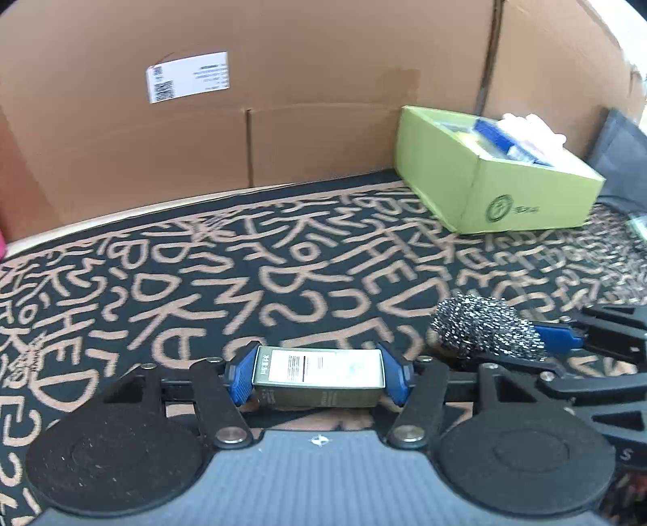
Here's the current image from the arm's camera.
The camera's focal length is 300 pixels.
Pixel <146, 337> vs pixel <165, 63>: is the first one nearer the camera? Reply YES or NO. YES
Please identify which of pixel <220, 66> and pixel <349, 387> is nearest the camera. pixel <349, 387>
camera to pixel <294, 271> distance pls 214 mm
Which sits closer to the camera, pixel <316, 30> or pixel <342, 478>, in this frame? pixel <342, 478>
